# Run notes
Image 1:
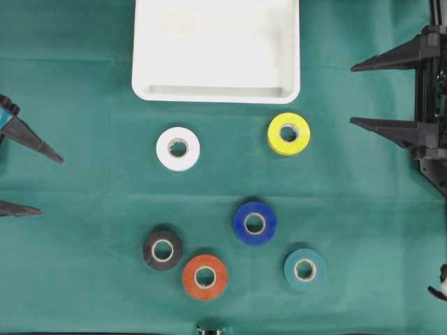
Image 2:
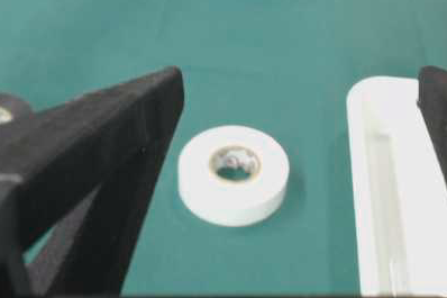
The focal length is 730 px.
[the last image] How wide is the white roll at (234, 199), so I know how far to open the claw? about 0.073 metres
